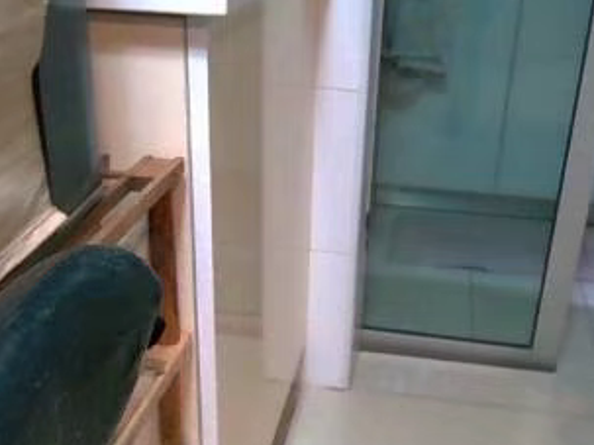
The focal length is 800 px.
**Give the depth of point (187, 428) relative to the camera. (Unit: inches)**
About 32in.

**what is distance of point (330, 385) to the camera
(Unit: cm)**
About 131cm.

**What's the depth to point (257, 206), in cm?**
About 88cm.

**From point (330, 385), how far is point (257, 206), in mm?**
About 519mm.

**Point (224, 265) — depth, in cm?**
About 79cm.

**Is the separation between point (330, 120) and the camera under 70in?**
Yes.

